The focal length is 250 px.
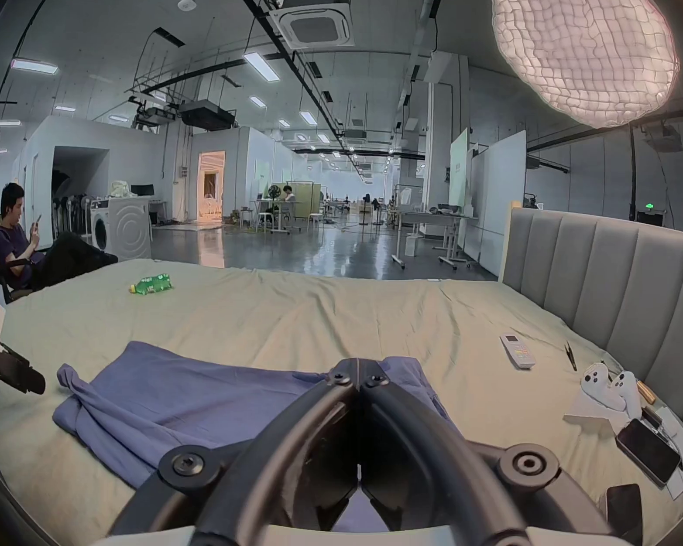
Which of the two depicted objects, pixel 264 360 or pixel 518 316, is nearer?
pixel 264 360

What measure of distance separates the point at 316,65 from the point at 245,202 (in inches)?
174.46

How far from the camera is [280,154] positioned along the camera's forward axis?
6898mm

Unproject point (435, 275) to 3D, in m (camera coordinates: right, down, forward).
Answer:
(1.135, 0.044, 2.864)

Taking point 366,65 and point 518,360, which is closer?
point 518,360

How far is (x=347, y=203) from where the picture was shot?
6.795 metres

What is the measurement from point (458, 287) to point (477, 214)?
10.176 feet

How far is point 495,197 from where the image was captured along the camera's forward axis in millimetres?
2723

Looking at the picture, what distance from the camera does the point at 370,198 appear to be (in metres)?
6.755

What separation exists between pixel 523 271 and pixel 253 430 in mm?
1016

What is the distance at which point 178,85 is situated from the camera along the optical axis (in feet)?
15.488

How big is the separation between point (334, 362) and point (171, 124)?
27.648 ft

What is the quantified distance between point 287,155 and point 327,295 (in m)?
7.263

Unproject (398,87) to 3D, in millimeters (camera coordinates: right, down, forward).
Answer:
(1566, -5328, 5662)

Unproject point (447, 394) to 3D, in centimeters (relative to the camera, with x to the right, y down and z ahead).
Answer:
(18.4, 21.9, 38.2)

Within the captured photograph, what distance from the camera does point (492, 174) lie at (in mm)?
2776

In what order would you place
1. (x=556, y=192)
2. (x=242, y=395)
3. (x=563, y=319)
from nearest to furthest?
(x=242, y=395)
(x=563, y=319)
(x=556, y=192)

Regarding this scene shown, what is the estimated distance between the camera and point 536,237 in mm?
721

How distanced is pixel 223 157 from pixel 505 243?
7689mm

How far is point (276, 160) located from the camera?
6937 millimetres

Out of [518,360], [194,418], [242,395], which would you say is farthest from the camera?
[518,360]

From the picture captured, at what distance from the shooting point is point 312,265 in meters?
3.223

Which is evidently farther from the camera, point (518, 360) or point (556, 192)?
point (556, 192)
